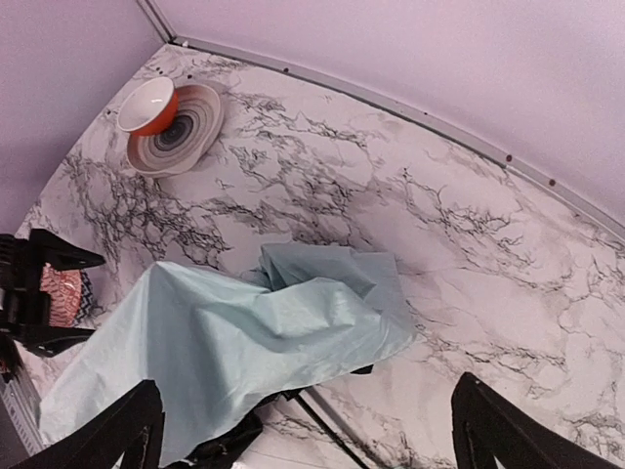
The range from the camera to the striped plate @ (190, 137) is 50.2 cm.
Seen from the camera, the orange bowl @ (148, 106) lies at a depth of 51.9 cm.
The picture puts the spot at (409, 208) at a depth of 38.8 cm.
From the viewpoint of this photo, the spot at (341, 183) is 42.2 cm away.
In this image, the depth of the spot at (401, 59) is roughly 38.6 cm.
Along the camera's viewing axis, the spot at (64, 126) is 61.1 cm out.
